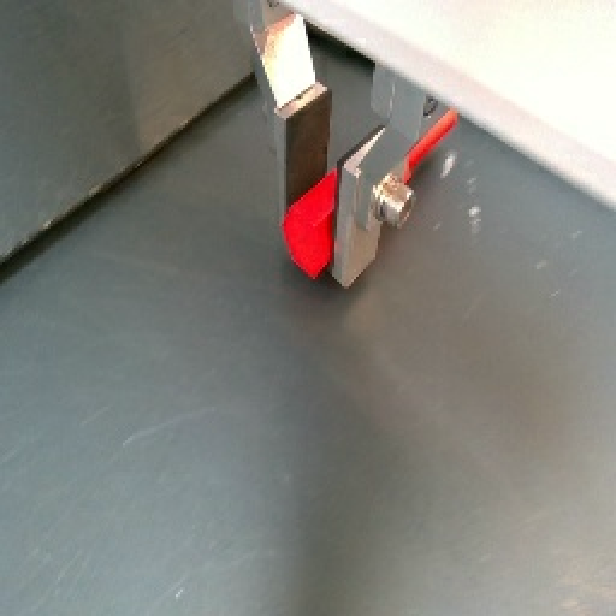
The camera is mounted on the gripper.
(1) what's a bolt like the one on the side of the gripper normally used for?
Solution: fastening parts together
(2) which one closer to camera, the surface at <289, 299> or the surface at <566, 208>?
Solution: The surface at <289, 299>
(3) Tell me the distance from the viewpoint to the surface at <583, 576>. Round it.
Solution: 10 cm
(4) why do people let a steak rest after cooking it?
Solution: resting helps the meat hold on to its juices when you cut it.
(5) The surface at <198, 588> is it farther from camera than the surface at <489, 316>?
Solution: No
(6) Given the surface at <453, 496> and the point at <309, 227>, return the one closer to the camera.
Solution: The surface at <453, 496>
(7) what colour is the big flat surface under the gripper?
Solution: dark grey
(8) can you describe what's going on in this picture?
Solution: a metal gripper with two jaws reaches down from under a pale panel at the top right. there's a bright red piece between the jaws, and a thin red rod sticks out behind one of them. below is a scuffed, dark grey surface with nothing else resting on it.
